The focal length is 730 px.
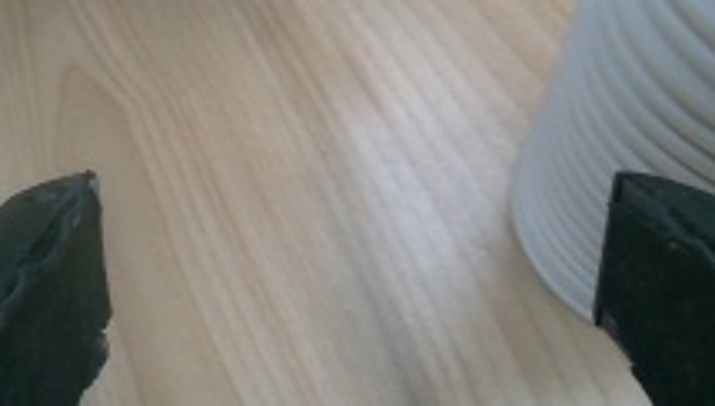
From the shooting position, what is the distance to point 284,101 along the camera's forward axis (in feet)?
0.66

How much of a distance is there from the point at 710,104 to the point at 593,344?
8.5 centimetres

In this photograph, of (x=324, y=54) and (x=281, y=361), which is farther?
(x=324, y=54)

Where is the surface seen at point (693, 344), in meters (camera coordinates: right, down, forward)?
(0.037, 0.016, 0.084)

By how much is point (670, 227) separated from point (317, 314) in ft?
0.34

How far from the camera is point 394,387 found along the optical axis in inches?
6.62

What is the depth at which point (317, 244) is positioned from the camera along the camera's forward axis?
0.18 meters

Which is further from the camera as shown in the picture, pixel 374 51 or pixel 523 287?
pixel 374 51

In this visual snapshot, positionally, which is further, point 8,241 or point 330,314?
point 330,314

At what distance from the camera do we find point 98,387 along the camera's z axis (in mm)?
168

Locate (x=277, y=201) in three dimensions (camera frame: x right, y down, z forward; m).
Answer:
(-0.021, 0.000, 0.189)

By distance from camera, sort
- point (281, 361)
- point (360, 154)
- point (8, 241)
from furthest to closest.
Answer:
point (360, 154), point (281, 361), point (8, 241)

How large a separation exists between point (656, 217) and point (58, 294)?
0.07 meters

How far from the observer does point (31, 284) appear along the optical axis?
72 mm

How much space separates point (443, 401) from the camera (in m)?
0.17

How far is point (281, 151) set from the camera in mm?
195

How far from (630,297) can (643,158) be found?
26 millimetres

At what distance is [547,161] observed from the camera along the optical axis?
0.520ft

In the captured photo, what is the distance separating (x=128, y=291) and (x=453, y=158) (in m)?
0.09

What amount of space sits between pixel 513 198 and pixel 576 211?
0.04 m

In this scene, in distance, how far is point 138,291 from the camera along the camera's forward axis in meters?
0.18

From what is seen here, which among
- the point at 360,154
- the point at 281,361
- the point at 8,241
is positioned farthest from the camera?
the point at 360,154

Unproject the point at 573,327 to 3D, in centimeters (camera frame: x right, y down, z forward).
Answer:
(5.0, 2.9, 17.4)
